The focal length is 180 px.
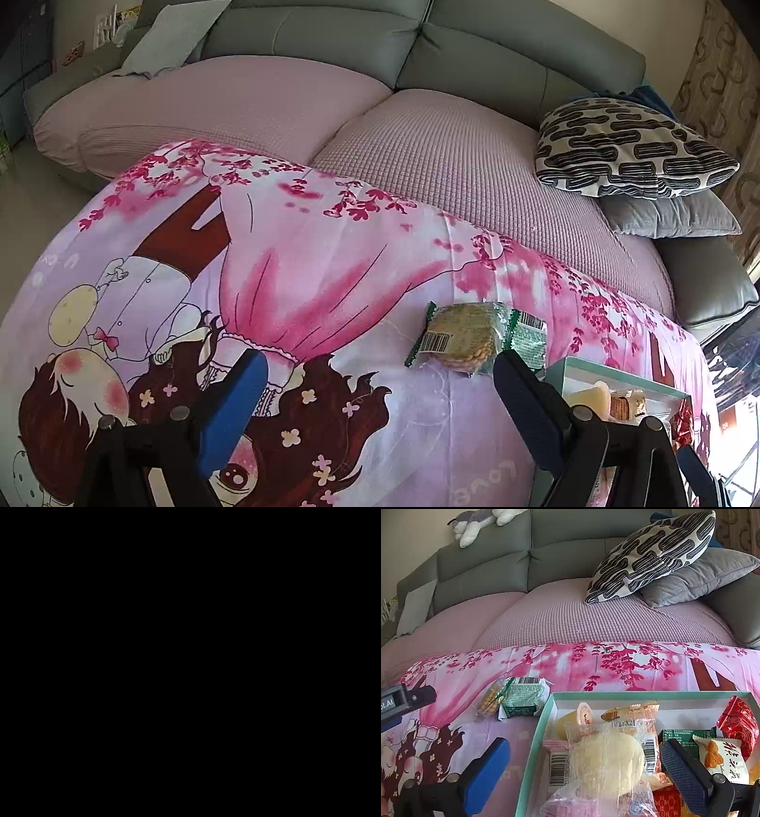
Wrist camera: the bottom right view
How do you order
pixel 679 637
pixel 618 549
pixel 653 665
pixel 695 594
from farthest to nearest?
pixel 618 549
pixel 695 594
pixel 679 637
pixel 653 665

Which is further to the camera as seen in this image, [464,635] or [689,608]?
[464,635]

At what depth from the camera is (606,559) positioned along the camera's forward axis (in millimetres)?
483

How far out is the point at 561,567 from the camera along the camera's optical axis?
2.655ft

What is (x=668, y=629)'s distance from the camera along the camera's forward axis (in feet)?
1.18

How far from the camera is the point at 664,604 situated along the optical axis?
1.356 feet

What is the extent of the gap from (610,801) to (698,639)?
15.33 inches

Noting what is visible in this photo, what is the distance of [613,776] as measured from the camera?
0.10 m

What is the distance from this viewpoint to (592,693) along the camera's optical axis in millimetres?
216

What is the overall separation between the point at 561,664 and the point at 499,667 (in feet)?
0.40

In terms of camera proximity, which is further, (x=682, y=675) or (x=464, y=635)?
(x=464, y=635)

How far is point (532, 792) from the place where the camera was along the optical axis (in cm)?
14.6

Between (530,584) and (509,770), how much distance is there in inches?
35.88

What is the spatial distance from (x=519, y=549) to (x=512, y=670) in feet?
2.86

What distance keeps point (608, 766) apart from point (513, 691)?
0.566 ft

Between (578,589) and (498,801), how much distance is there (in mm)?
601

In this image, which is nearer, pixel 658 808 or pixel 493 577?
pixel 658 808

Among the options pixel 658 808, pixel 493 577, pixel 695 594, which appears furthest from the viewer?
pixel 493 577

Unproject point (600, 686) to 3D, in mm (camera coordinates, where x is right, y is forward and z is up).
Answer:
(43, 256, -34)

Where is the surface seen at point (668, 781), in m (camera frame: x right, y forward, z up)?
(0.084, 0.117, -0.101)

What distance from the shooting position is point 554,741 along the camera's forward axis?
0.582ft

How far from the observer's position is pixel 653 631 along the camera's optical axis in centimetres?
36.1

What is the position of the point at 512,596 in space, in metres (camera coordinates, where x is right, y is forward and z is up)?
(-0.290, 0.839, 0.335)
